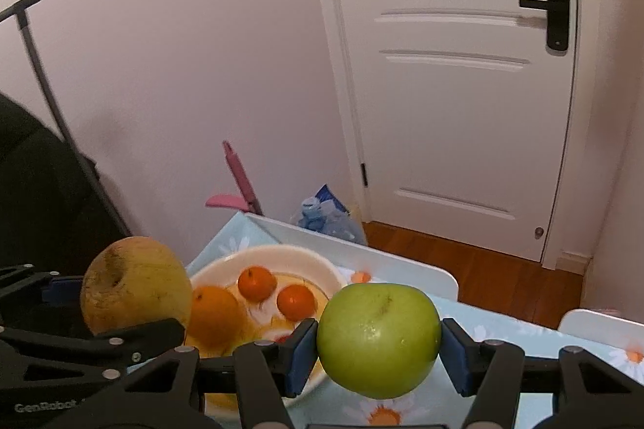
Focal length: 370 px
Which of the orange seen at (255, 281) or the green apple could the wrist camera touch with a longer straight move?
the orange
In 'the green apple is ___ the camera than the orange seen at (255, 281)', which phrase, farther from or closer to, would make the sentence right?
closer to
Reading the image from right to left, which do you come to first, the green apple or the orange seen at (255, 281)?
the green apple
